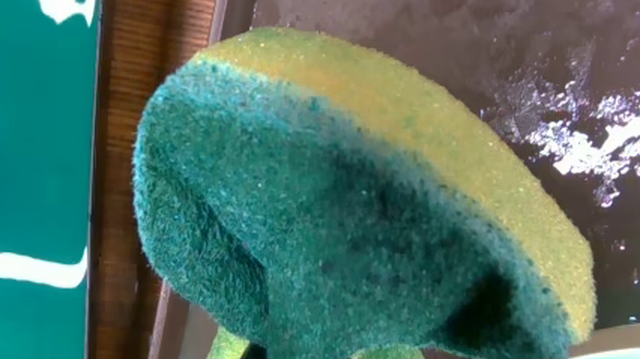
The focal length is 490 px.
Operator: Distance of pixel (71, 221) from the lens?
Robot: about 18.9 centimeters
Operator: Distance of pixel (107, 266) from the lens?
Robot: about 20.0 centimeters
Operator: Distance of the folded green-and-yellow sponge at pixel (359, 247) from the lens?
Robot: about 6.8 centimeters
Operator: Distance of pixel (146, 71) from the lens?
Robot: about 17.6 centimeters
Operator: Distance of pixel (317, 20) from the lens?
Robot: about 17.6 centimeters
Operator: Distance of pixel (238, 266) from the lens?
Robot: about 7.6 centimeters
